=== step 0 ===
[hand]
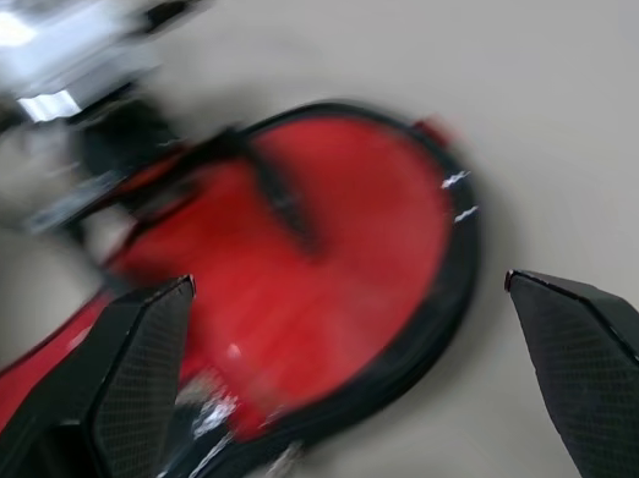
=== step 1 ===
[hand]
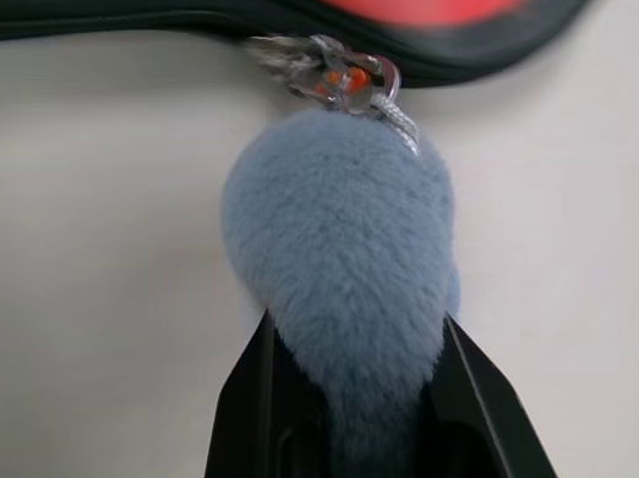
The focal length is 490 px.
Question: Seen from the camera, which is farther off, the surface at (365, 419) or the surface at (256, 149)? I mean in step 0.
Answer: The surface at (256, 149)

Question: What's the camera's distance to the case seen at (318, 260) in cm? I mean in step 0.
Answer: 23.1 cm

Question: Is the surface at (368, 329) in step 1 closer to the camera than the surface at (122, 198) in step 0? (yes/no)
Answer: Yes

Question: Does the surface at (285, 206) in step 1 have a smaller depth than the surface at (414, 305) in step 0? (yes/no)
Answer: Yes

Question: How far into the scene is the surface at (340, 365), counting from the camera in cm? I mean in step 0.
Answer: 20.5 cm

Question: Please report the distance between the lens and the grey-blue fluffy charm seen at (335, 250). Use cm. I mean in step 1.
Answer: 6.7 cm

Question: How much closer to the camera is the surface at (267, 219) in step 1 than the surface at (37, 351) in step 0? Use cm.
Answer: 18.9 cm

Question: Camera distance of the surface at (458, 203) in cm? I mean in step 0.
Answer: 22.9 cm

